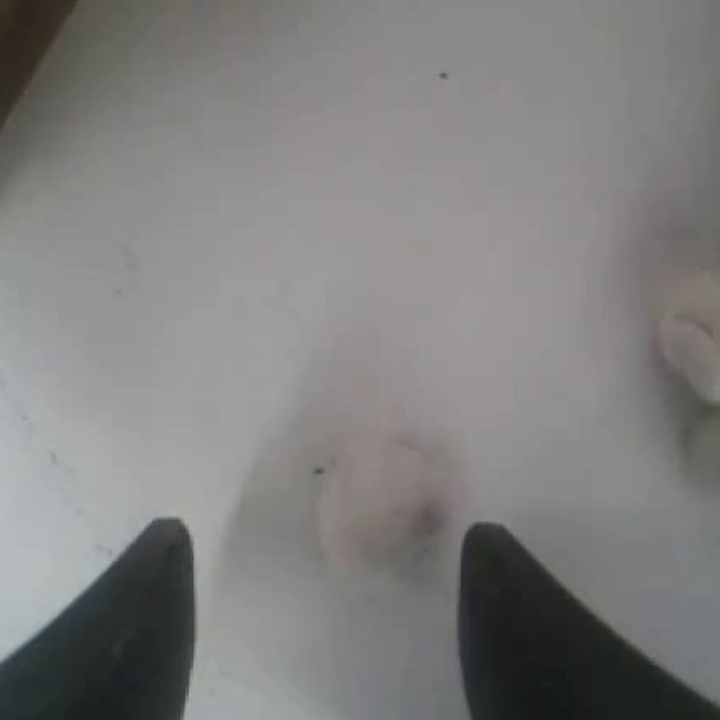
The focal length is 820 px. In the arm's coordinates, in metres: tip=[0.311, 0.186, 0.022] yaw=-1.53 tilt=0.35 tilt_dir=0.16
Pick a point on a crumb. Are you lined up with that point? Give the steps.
Crumb: pixel (380, 496)
Going straight down, the gripper lands at: (321, 561)
Gap right in the picture ≈ 0.009 m
Gap up in the picture ≈ 0.011 m
Picture right, in the arm's axes = (cos(yaw), sin(yaw)) = (cos(-1.53), sin(-1.53)) = (0.041, -0.999)
Picture up, in the arm's axes = (-sin(yaw), cos(yaw)) = (0.999, 0.041)
Move = gap right * picture right + gap up * picture up = 0.009 * (0.041, -0.999) + 0.011 * (0.999, 0.041) = (0.011, -0.009) m
New position = tip + move = (0.311, 0.186) + (0.011, -0.009) = (0.322, 0.177) m
Length of the move = sqrt(0.011^2 + (-0.009)^2) = 0.014 m
Lined up (within 0.02 m)? 0.014 < 0.02, so yes
